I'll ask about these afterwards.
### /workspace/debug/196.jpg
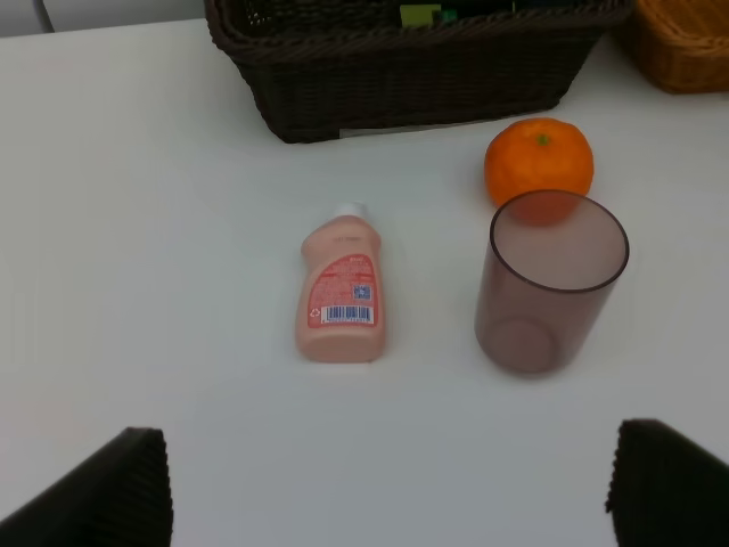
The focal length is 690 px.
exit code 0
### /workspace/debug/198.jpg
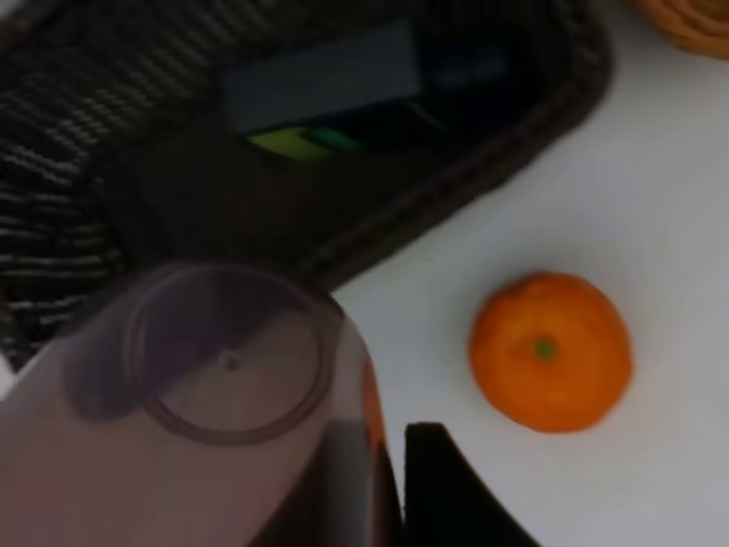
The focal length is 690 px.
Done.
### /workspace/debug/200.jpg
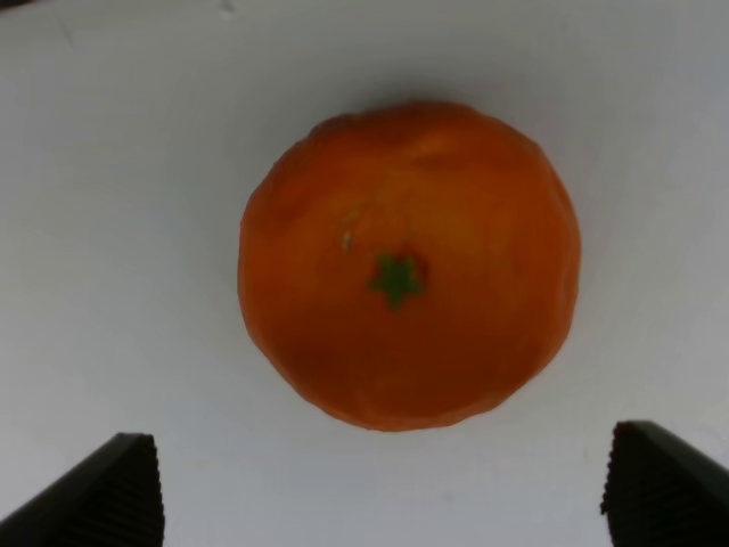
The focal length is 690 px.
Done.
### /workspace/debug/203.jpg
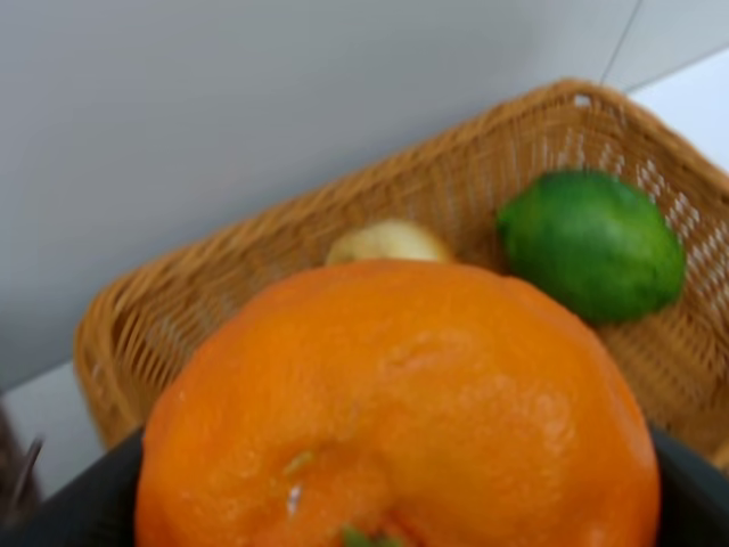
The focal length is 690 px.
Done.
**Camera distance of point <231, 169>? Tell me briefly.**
Maybe 0.358 meters.

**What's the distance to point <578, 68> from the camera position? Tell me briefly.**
0.467 meters from the camera.

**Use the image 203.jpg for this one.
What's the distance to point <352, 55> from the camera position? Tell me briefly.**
Roughly 0.344 meters.

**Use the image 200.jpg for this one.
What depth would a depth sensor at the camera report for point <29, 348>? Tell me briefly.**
Point <29, 348> sits about 0.197 meters away.

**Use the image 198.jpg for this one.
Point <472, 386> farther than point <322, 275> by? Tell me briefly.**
Point <472, 386> is 0.078 meters farther back.

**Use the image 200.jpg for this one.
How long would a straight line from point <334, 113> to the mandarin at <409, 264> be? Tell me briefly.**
0.069 meters

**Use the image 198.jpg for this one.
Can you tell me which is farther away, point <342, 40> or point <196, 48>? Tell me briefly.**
Point <196, 48>, I'd say.

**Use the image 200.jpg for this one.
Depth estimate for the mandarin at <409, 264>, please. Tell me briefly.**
Approximately 0.131 meters.

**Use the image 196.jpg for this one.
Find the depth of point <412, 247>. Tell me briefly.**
About 0.474 meters from the camera.

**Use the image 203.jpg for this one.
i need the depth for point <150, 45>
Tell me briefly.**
Its depth is about 0.279 meters.

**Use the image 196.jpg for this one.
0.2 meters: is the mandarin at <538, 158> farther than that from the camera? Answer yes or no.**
yes

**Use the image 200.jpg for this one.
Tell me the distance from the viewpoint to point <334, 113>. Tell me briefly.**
The camera is 0.183 meters from point <334, 113>.

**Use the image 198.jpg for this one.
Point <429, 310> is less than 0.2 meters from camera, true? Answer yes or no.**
no

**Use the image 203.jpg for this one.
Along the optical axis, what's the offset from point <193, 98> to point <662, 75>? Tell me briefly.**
The gap is 0.229 meters.

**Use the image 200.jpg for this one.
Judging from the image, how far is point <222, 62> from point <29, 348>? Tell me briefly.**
Just about 0.097 meters.

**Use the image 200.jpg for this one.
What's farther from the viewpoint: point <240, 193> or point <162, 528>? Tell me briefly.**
Point <240, 193> is the farther one.

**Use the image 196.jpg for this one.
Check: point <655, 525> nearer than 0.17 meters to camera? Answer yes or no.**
yes

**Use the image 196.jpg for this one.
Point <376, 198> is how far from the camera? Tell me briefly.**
Somewhere near 0.500 meters.

